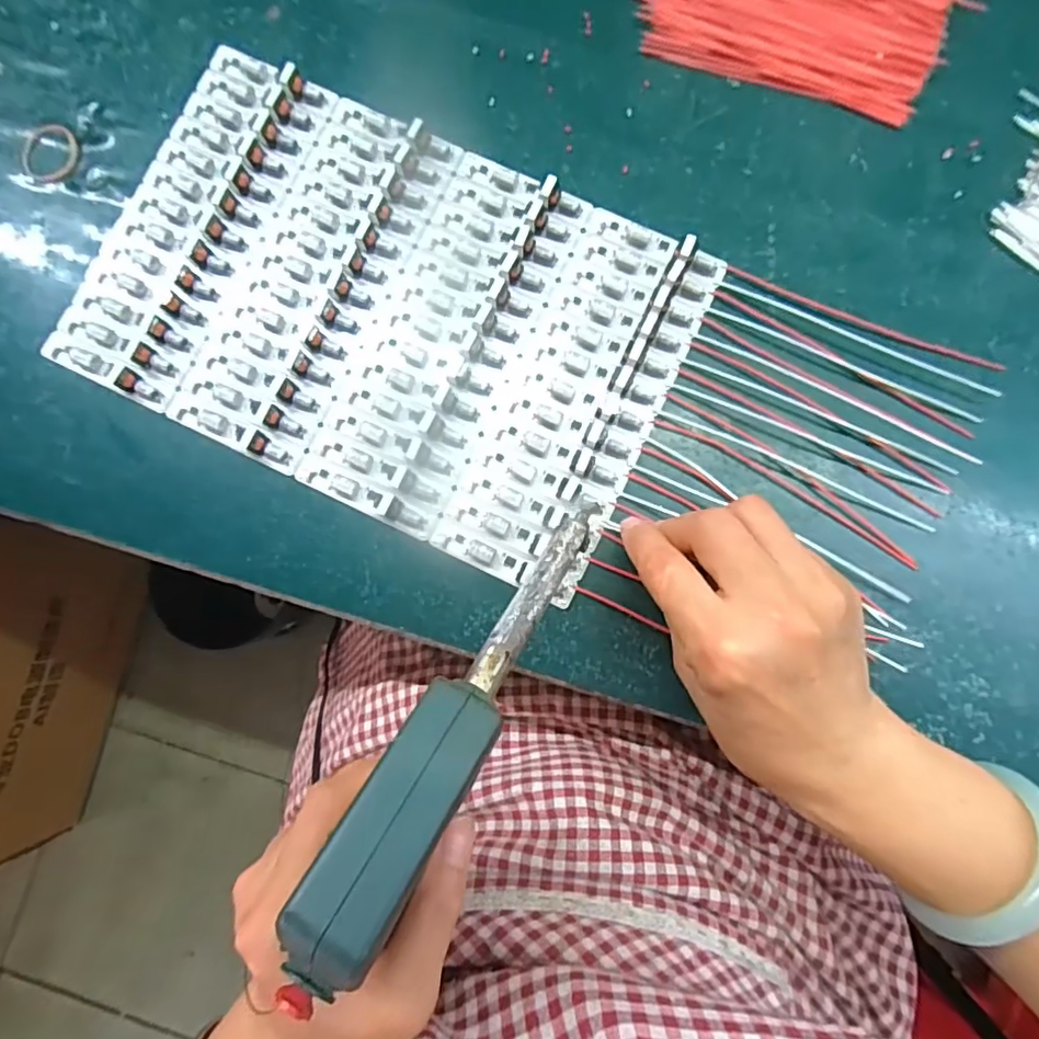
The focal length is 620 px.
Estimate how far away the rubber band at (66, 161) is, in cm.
32.7
